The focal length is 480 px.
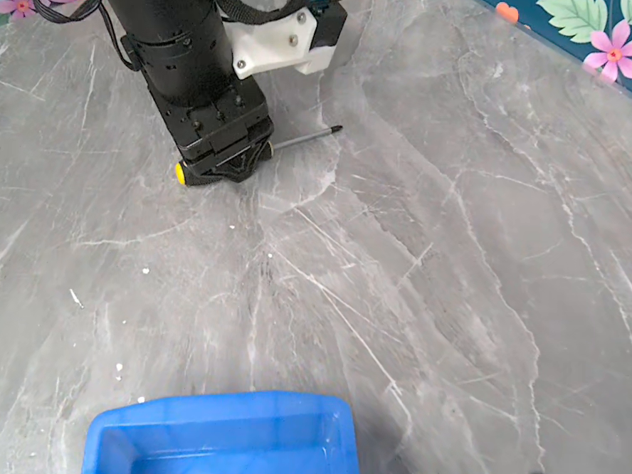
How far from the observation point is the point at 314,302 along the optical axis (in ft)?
1.162

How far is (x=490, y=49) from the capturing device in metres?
0.546

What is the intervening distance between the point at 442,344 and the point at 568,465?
0.310ft

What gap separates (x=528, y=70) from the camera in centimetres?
52.7

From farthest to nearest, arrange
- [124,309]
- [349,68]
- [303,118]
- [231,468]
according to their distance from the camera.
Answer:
1. [349,68]
2. [303,118]
3. [124,309]
4. [231,468]

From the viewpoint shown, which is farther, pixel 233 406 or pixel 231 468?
pixel 231 468

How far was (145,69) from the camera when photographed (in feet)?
0.953

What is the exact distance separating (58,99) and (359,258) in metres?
0.334

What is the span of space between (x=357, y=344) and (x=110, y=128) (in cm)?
29.6

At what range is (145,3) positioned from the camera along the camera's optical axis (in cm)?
23.7

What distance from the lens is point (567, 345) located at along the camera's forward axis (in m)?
0.353

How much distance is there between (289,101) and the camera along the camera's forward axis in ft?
1.558

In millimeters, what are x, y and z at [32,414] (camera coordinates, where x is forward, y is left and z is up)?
(292, 182, -106)

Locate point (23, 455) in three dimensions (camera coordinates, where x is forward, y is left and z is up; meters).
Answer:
(0.279, 0.179, -0.125)

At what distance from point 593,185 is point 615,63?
0.546 ft

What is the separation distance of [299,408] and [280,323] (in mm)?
96

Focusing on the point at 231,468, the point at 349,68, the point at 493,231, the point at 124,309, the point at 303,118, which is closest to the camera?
the point at 231,468

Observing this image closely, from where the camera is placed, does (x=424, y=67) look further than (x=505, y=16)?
No

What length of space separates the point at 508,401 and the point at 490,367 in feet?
0.072

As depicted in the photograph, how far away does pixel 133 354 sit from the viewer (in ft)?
1.049

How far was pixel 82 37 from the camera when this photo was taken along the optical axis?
1.682 ft

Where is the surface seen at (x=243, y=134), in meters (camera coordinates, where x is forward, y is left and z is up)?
(0.337, 0.052, 0.069)

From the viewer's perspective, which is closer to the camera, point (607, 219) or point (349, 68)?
point (607, 219)
